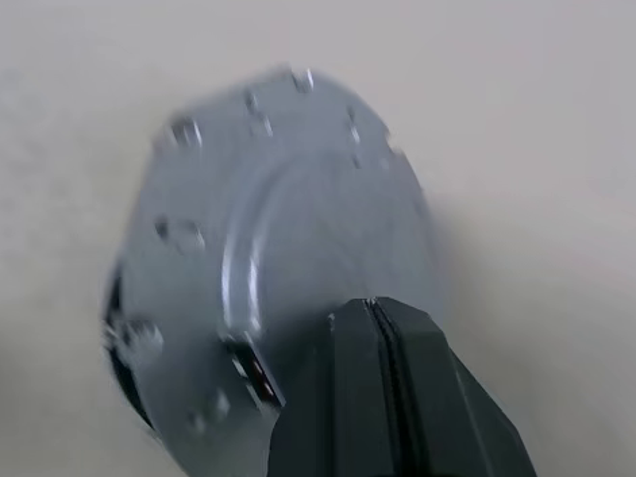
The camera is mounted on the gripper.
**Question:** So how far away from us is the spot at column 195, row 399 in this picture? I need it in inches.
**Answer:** Close to 3.4 inches.

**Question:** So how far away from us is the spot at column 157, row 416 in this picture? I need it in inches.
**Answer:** Close to 3.3 inches.

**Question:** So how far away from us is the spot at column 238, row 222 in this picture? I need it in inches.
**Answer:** Close to 3.6 inches.

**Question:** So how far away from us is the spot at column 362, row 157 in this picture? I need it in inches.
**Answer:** Close to 4.6 inches.

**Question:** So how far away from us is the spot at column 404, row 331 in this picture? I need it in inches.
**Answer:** Close to 2.9 inches.

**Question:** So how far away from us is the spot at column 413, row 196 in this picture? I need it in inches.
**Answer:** Close to 5.1 inches.

